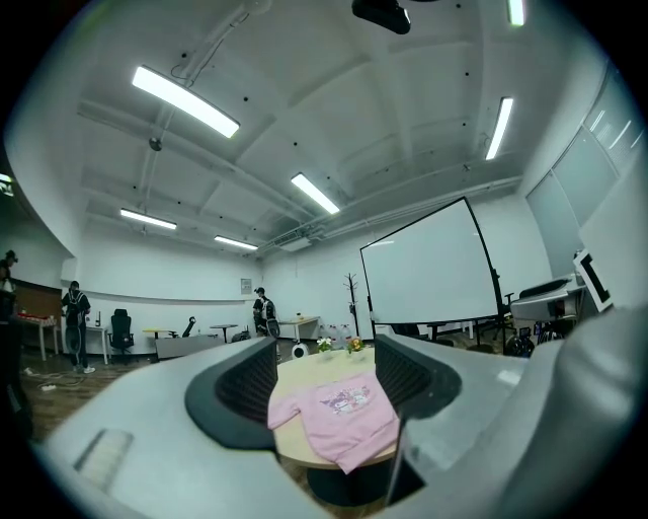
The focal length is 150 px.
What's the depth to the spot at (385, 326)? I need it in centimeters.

About 302.1cm.

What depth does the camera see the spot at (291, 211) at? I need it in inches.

About 140.1in.

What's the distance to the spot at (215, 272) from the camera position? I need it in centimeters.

About 416.7cm.

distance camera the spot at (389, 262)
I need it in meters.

About 1.459m.

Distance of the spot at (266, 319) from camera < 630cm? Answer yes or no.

Yes.

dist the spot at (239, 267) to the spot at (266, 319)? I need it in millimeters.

About 2658mm.

